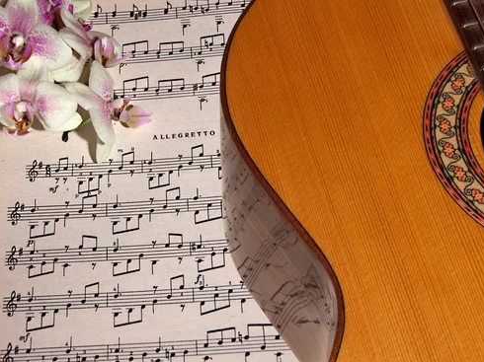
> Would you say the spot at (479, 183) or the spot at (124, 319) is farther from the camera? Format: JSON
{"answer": "spot at (124, 319)"}
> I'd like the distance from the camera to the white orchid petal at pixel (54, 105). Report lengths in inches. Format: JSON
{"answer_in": 18.3}
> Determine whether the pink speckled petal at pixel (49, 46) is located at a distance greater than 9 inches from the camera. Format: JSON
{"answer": true}
